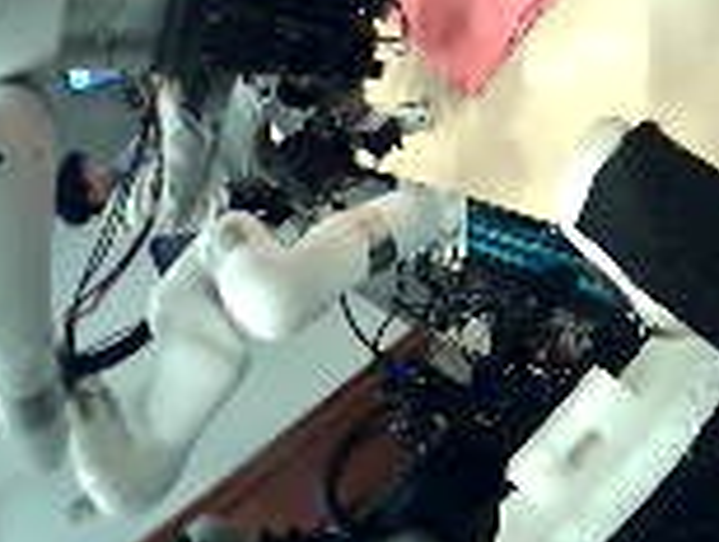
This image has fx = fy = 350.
(1) quick check: the point at [235, 49] or the point at [207, 460] closer to cam?
a. the point at [207, 460]
b. the point at [235, 49]
Solution: b
(2) Compared with the point at [198, 296], is the point at [301, 404] closer to the camera?
a. Yes
b. No
Solution: b
(3) The point at [305, 446] — depth?
a. 1.62 meters
b. 0.43 meters
c. 3.15 meters
d. 0.83 meters
Solution: a
(4) Nearer to camera: the point at [170, 165], or the point at [459, 390]?
a. the point at [459, 390]
b. the point at [170, 165]
Solution: a
